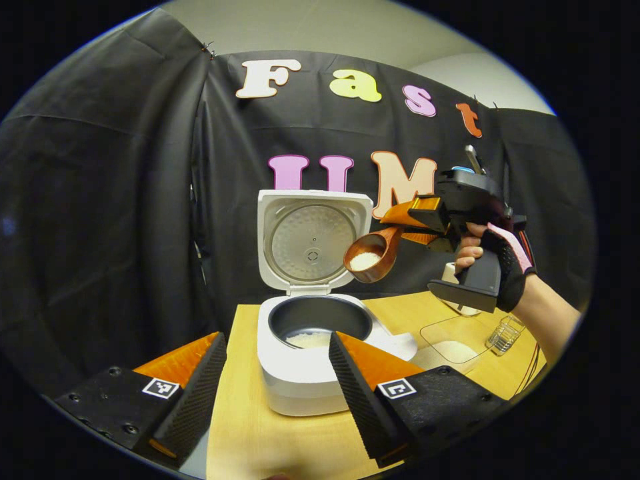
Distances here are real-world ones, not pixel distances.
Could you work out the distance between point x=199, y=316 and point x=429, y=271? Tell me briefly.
Best guess: 103.1 centimetres.

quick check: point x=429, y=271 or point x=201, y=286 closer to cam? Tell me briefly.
Point x=201, y=286, by the look of it.

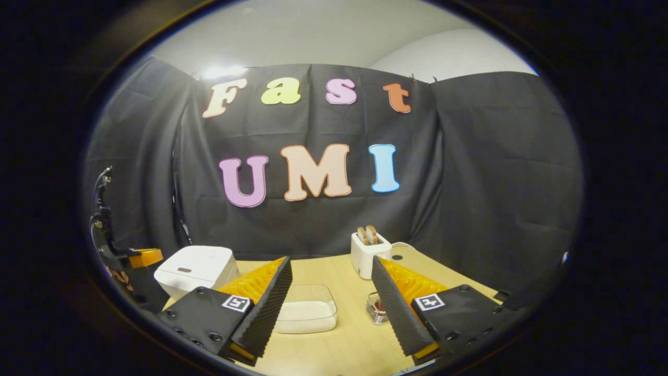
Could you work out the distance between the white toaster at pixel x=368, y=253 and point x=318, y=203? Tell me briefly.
Best guess: 40.8 centimetres.

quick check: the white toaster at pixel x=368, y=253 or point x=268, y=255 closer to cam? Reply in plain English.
The white toaster at pixel x=368, y=253, by the look of it.

